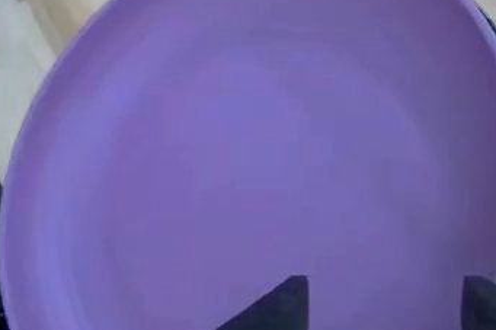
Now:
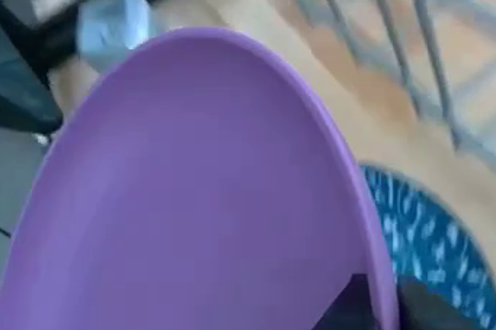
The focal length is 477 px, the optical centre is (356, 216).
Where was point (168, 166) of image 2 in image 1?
out of view
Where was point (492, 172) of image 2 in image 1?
out of view
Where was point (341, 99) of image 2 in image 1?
out of view
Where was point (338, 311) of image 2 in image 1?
on the gripper
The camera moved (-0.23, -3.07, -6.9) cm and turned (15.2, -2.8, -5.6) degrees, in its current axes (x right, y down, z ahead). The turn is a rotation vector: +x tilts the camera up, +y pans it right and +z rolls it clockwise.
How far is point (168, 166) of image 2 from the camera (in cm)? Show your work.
Match in image 1: out of view, so can't triangulate
Depth by eye ≈ 17.0 cm
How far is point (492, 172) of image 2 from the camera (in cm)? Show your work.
Match in image 1: out of view, so can't triangulate
Depth by eye ≈ 29.0 cm
